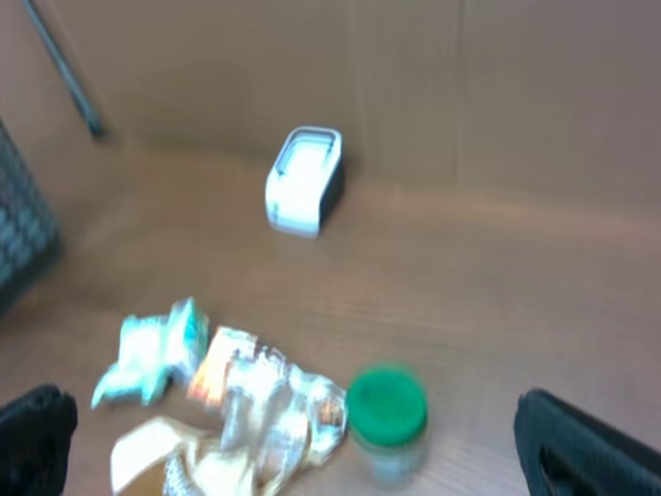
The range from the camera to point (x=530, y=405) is 92 millimetres.
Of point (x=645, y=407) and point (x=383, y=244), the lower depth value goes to point (x=645, y=407).
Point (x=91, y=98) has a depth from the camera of 952 millimetres.
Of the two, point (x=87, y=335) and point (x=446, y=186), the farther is point (x=446, y=186).
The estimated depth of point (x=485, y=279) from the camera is 542 millimetres.
